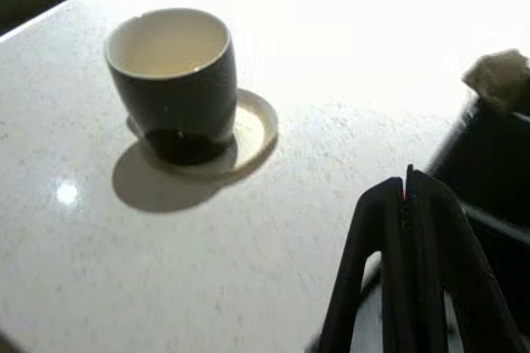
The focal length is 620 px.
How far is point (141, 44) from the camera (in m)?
0.471
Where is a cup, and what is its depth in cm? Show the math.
Position in the image: (171, 45)
Edge pixels: (160, 10), (191, 164)
Apparent span = sqrt((191 - 160)**2 + (164 - 10)**2) = 157 px
True span ~ 11.9 cm
Distance = focal length * true span / apparent span = 620 * 11.9 / 157 = 47.0 cm
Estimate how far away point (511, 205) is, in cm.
44.2
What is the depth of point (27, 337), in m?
0.387
